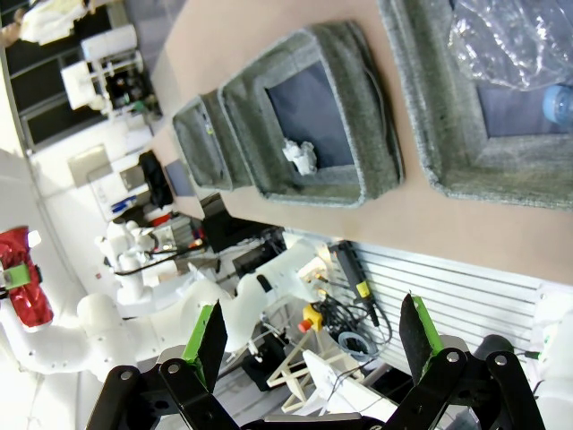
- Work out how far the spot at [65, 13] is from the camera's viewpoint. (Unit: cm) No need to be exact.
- 227 cm
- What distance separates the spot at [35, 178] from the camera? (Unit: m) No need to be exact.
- 4.17 m
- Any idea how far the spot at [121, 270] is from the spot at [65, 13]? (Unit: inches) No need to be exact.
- 112 in
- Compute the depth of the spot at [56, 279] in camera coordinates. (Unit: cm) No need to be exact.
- 370 cm
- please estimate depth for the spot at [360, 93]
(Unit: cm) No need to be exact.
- 34 cm
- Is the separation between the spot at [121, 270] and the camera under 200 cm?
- Yes
